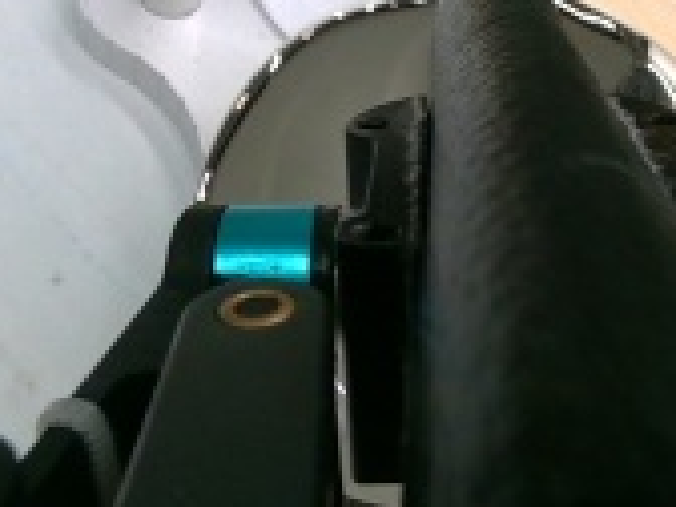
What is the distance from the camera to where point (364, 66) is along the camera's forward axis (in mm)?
212

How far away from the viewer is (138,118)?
11.27 inches

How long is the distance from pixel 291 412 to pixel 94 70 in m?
0.244

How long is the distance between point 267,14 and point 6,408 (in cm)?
14.8

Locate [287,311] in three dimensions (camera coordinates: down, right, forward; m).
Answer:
(0.005, -0.004, 0.083)

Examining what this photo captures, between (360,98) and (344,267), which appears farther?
(360,98)

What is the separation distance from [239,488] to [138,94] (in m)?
0.244

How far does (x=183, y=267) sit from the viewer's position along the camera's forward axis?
99 mm

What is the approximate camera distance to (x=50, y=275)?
0.259 metres

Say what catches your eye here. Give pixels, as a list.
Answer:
- black handle [597, 344]

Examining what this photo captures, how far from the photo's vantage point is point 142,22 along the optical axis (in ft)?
0.937

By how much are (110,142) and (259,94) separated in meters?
0.096

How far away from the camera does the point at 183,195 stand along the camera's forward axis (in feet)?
0.911

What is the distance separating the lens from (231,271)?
0.099 meters

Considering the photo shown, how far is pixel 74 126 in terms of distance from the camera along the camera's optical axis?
0.280 m

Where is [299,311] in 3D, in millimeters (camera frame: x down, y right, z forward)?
(5, -3, 83)

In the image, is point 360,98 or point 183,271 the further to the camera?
point 360,98
